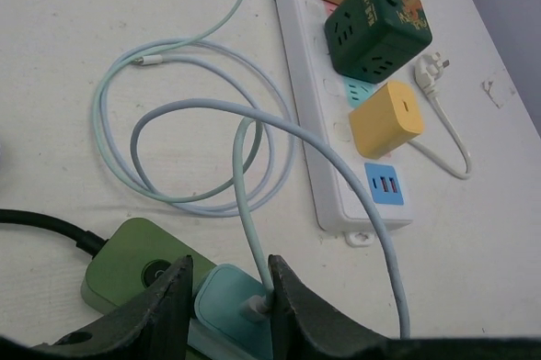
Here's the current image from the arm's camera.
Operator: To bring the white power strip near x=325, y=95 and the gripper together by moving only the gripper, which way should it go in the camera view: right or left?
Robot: right
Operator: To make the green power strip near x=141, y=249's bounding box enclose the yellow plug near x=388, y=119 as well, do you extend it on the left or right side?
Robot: right
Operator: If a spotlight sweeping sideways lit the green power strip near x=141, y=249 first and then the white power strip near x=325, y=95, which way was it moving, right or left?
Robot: right
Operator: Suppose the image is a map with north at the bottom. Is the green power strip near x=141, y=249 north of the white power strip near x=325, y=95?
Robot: yes
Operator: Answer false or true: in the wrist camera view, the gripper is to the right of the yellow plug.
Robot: false
